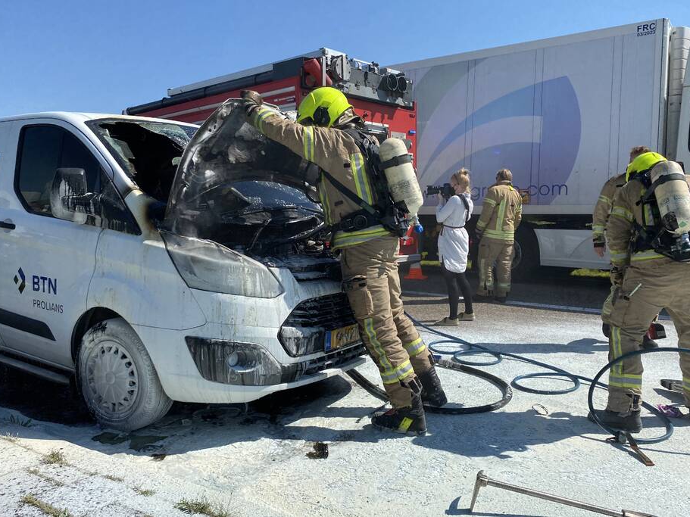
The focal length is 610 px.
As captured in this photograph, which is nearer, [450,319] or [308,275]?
[308,275]

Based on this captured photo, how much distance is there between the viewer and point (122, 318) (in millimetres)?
3569

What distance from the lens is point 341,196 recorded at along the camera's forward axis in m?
3.59

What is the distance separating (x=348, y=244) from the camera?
11.8 ft

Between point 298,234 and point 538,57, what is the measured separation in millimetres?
7023

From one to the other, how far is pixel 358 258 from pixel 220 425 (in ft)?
4.36

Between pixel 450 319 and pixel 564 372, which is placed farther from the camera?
pixel 450 319

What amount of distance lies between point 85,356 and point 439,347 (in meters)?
3.16

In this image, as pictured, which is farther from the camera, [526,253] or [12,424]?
[526,253]

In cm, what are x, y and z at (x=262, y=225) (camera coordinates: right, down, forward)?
(-53, -21, 389)

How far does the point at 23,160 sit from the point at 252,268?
2069 mm

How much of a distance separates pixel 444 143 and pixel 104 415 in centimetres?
819

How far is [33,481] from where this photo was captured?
287 centimetres

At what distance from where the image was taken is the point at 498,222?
27.2 ft

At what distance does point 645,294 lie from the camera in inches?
143

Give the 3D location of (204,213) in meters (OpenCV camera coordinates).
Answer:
(-0.83, -0.26, 3.62)

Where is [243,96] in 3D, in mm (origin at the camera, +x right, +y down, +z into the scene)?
(-598, -956, 3600)

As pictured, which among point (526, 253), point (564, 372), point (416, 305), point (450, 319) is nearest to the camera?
point (564, 372)

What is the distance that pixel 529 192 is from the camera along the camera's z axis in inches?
380

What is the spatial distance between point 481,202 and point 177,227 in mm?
7515

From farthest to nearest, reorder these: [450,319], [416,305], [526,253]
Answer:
[526,253] → [416,305] → [450,319]

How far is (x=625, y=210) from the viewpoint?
3.80 metres

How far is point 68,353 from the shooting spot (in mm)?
3846
